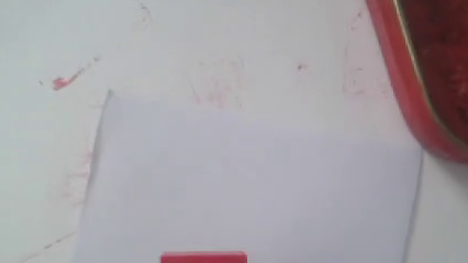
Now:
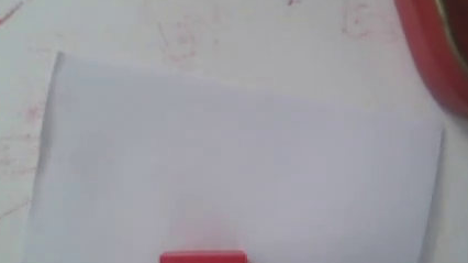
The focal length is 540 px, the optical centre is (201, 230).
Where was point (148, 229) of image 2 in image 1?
[182, 250]
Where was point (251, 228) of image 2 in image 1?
[267, 250]
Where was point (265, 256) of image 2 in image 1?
out of view
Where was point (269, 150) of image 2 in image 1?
[282, 185]
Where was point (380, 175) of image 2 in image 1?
[375, 207]
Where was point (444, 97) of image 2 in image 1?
[426, 143]
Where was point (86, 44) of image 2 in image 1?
[133, 100]
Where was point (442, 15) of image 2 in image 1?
[420, 81]
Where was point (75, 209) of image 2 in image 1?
[122, 233]
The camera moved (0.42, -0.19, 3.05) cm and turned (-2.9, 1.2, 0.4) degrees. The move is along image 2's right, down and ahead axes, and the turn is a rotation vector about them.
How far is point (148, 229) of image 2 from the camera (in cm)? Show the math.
In image 1: (182, 250)
Lens distortion: small
With the camera's turn undone = (182, 250) rotated by (2.9, -1.2, -0.4) degrees = (171, 223)
Disparity in x = 171 − 148 = 23 px
Pixels from centre = 171 − 201 = -30 px
Depth = (focal length × move right − pixels from centre × move ahead) / disparity = (540 × 0.42 − (-30) × 3.05) / 23 = (226.8 − (-91.5)) / 23 = 318.3 / 23 = 13.8 cm
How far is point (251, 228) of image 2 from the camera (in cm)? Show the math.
In image 1: (267, 250)
Lens distortion: small
With the camera's turn undone = (267, 250) rotated by (2.9, -1.2, -0.4) degrees = (256, 222)
Disparity in y = 222 − 228 = -6 px, too small to triangulate
Depth ≈ 14.7 cm
